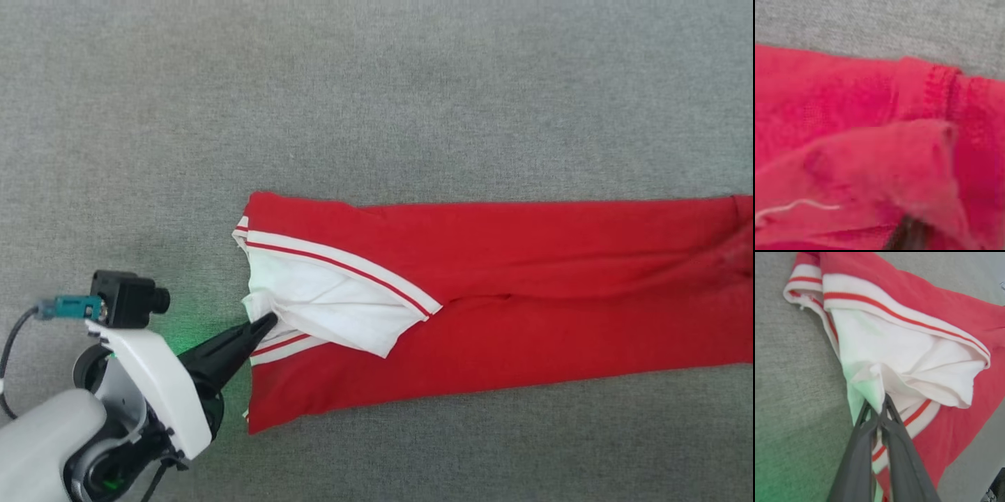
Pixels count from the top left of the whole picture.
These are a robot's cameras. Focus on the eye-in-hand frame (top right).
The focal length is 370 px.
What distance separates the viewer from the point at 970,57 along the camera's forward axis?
127mm

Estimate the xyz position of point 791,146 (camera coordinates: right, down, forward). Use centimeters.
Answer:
(-2.9, 0.8, 13.4)

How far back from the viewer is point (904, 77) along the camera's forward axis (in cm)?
12.3

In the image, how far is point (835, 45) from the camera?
5.66 inches

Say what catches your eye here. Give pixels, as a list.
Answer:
- red hem (910, 164)

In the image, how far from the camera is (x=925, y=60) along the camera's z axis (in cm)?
13.2

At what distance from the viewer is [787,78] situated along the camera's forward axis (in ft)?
0.454

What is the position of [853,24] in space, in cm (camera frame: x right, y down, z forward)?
(-0.9, -3.6, 14.4)

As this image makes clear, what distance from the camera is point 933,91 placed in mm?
116

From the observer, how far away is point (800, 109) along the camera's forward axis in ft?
0.442

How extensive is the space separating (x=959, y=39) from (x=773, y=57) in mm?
65

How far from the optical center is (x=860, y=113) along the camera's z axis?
0.420 feet
